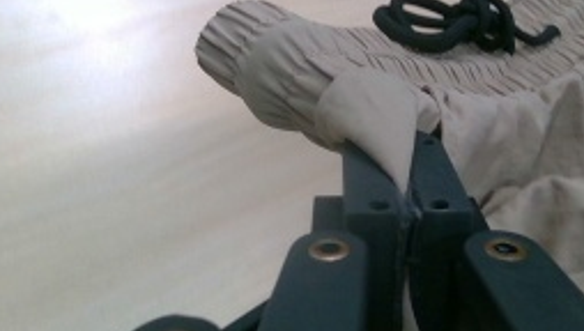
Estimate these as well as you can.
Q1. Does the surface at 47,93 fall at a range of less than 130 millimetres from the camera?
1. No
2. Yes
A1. 1

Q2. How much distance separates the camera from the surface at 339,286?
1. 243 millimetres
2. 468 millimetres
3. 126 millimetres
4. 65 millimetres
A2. 4

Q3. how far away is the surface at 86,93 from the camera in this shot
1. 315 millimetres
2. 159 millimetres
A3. 1

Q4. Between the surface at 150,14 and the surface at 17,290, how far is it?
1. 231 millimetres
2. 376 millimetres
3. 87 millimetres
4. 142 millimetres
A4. 1

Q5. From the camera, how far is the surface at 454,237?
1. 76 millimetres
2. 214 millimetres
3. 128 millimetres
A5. 1

